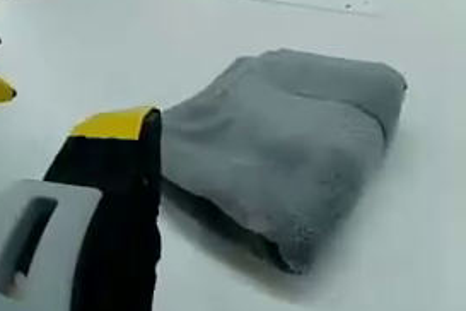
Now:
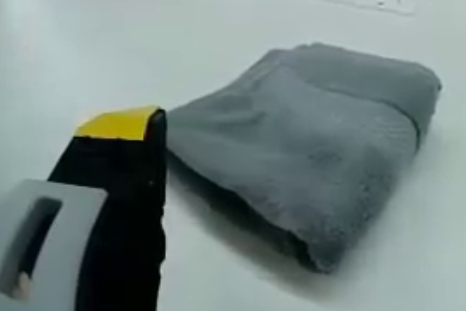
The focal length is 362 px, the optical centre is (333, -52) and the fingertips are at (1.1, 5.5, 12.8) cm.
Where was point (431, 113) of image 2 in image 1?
[397, 113]
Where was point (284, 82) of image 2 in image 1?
[251, 89]
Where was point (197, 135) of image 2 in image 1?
[170, 144]
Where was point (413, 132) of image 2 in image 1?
[380, 132]
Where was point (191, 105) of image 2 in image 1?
[166, 113]
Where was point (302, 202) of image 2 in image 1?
[272, 204]
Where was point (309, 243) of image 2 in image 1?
[280, 244]
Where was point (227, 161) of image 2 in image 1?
[198, 168]
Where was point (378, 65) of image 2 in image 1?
[342, 68]
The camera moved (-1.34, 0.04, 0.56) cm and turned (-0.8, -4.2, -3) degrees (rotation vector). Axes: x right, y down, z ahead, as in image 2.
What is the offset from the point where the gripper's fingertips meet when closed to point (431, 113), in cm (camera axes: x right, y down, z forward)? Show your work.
Same point in image 1: (397, 113)
Lens distortion: too large to triangulate
Depth ≈ 25.2 cm
Right of the camera ≈ 7.5 cm
Down from the camera ≈ 12.8 cm
Offset = (right, down, depth) − fingertips = (7.5, 12.8, 25.2) − (1.1, 5.5, 12.8) = (6.4, 7.3, 12.4) cm
Between the fingers? no
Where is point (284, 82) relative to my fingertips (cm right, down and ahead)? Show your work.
Same point in image 1: (251, 89)
Lens distortion: too large to triangulate
Depth ≈ 27.8 cm
Right of the camera ≈ -4.0 cm
Down from the camera ≈ 10.9 cm
Offset = (right, down, depth) − fingertips = (-4.0, 10.9, 27.8) − (1.1, 5.5, 12.8) = (-5.1, 5.4, 15.0) cm
Between the fingers? no
